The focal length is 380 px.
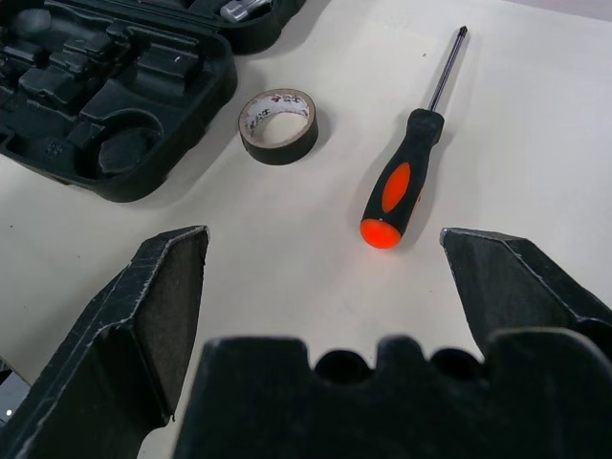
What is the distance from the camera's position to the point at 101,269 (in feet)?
0.757

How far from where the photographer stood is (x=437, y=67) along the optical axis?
0.266 meters

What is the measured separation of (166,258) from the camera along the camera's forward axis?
72 millimetres

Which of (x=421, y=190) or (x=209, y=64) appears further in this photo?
(x=209, y=64)

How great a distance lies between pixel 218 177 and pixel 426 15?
0.667ft

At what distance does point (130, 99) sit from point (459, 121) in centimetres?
22.2

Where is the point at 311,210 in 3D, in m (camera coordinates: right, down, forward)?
(0.005, -0.010, 0.230)

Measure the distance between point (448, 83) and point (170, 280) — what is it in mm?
249

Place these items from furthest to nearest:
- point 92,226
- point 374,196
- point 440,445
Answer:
1. point 92,226
2. point 374,196
3. point 440,445

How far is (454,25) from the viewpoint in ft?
0.928

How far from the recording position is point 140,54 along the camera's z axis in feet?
0.962

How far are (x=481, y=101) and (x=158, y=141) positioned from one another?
20.8 centimetres

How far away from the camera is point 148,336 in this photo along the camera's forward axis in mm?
62

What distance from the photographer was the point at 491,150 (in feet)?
0.761

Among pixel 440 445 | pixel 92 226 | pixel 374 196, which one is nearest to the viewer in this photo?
pixel 440 445

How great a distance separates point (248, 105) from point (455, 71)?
0.145 metres

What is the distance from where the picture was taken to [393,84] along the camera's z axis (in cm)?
26.4

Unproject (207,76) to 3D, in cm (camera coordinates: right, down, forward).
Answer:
(-6.9, -11.0, 27.6)

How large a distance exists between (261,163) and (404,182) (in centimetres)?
9.6

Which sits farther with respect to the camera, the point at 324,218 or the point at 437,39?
the point at 437,39

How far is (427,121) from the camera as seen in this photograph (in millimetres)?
221

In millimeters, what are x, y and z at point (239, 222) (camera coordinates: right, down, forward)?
(-38, -3, 233)
